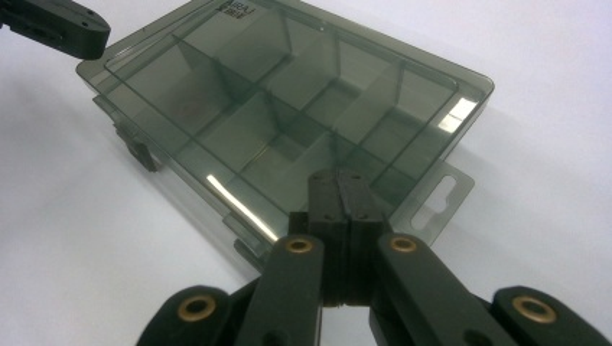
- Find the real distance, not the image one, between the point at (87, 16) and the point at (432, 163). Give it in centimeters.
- Around 19.9 cm, point to point.
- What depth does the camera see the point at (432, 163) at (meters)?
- 0.144 m from the camera.
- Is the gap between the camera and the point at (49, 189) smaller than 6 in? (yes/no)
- no
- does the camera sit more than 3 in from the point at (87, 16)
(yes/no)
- yes
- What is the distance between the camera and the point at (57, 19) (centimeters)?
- Around 16.0 cm.
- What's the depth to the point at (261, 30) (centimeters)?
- About 21.9 cm from the camera.
